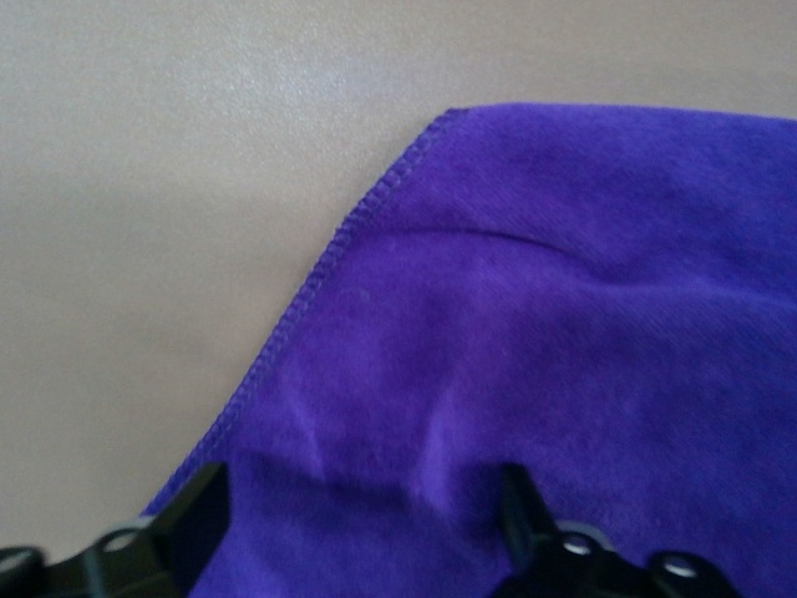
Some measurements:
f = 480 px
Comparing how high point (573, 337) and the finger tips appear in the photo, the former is higher.
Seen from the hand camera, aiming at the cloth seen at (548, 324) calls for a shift up.
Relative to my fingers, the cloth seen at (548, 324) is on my right.
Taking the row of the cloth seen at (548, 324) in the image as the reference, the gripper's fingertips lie below it.
